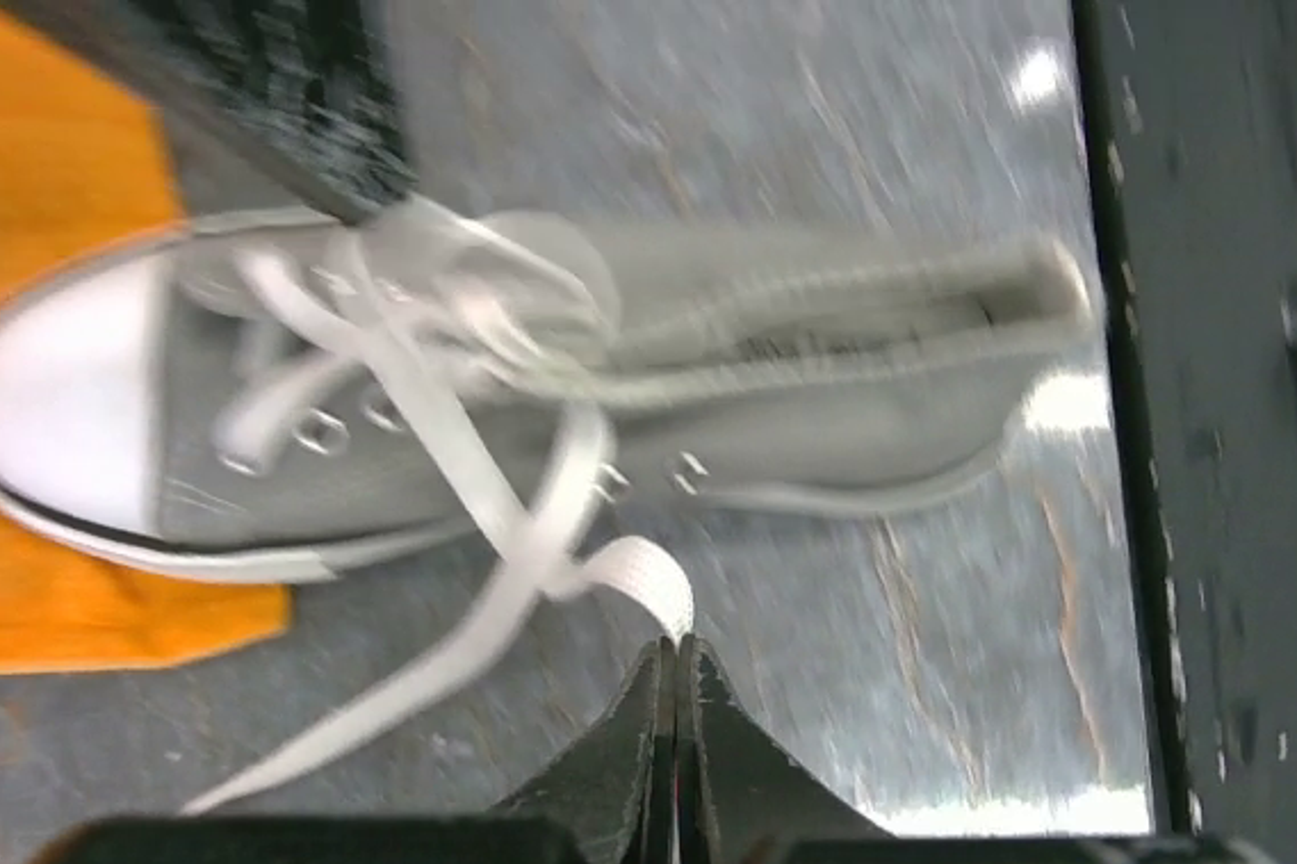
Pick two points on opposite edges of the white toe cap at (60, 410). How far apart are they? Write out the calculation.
Physical size ≈ 5.2 cm
Edge pixels: (55, 509), (67, 286)
Size in the image = √((67 − 55)² + (509 − 286)²) = 223 px
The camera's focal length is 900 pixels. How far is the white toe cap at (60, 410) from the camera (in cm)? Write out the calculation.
Depth = focal length × physical size ÷ size in the image = 900 × 5.2 ÷ 223 = 21.0 cm
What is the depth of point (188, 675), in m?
0.23
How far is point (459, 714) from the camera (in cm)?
23.2
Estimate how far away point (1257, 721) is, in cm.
22.5
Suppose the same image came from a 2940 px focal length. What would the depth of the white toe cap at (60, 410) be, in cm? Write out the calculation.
Depth = focal length × physical size ÷ size in the image = 2940 × 5.2 ÷ 223 = 68.6 cm
